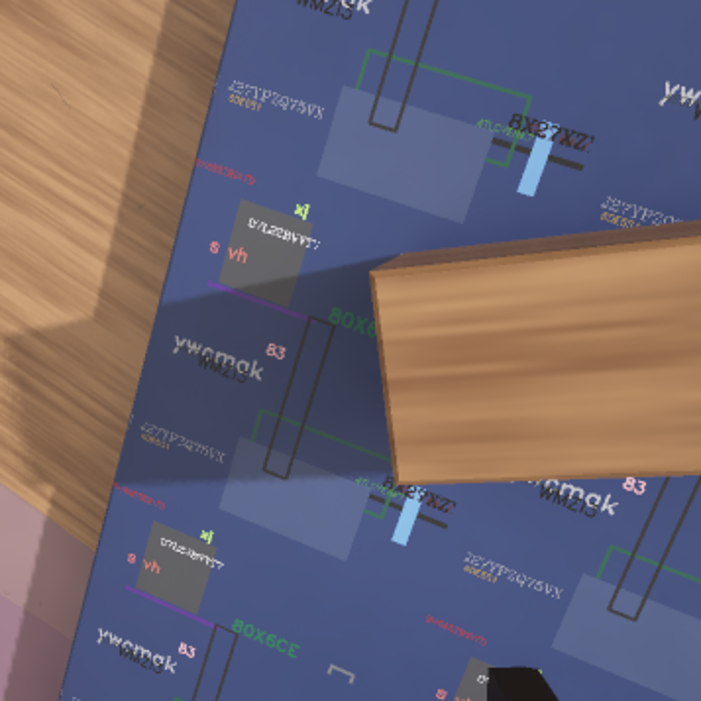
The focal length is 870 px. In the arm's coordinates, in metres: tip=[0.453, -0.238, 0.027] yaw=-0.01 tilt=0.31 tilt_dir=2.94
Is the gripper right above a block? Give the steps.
Block: at (648, 350)
Going straight down, the gripper lands at: (356, 479)
Error right in the picture ≈ 0.051 m
Error up in the picture ≈ 0.036 m
Picture right, in the arm's axes = (cos(yaw), sin(yaw)) = (cos(-0.01), sin(-0.01)) = (1.000, -0.010)
Picture up, in the arm's axes = (-sin(yaw), cos(yaw)) = (0.010, 1.000)
Move = error right · picture right + error up · picture up = 0.051 · (1.000, -0.010) + 0.036 · (0.010, 1.000) = (0.051, 0.035) m
New position = tip + move = (0.453, -0.238) + (0.051, 0.035) = (0.504, -0.203) m
Length of the move = √(0.051² + 0.035²) = 0.062 m
Lined up (within 0.02 m)? 0.062 ≥ 0.02, so no
